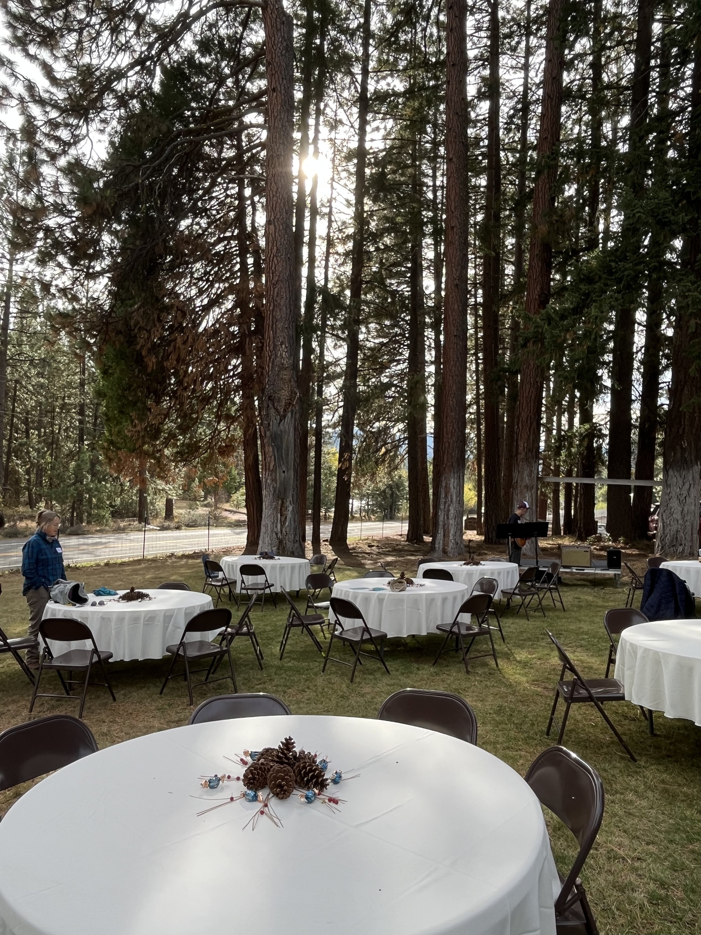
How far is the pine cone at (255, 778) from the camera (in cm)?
238.5
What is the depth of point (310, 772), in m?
2.38
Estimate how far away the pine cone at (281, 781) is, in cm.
233.4
